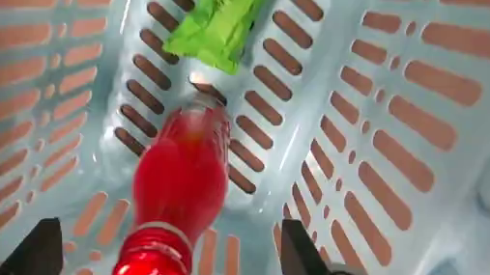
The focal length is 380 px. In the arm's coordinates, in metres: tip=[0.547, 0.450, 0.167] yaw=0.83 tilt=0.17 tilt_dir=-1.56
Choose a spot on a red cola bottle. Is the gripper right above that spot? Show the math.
Red cola bottle: at (173, 197)
Going straight down, the gripper lands at: (174, 223)
Gap right in the image: about -0.003 m
Gap up in the image: about 0.002 m
Image right, in the arm's axes = (cos(yaw), sin(yaw)) = (cos(0.83), sin(0.83)) = (0.675, 0.738)
Image up, in the arm's axes = (-sin(yaw), cos(yaw)) = (-0.738, 0.675)
Move = gap right * image right + gap up * image up = -0.003 * (0.675, 0.738) + 0.002 * (-0.738, 0.675) = (-0.004, -0.001) m
New position = tip + move = (0.547, 0.450) + (-0.004, -0.001) = (0.543, 0.449) m
Distance to move = sqrt((-0.004)^2 + (-0.001)^2) = 0.004 m
Lined up (within 0.02 m)? 0.004 < 0.02, so yes
